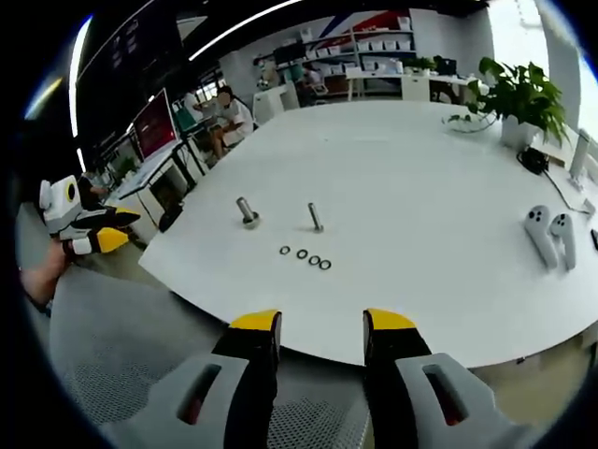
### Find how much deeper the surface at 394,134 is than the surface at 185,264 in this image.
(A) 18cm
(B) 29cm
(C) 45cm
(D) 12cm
(A) 18cm

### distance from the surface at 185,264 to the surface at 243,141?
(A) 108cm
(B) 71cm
(B) 71cm

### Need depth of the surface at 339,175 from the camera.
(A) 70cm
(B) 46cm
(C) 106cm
(B) 46cm

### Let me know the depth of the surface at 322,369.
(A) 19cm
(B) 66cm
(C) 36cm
(A) 19cm

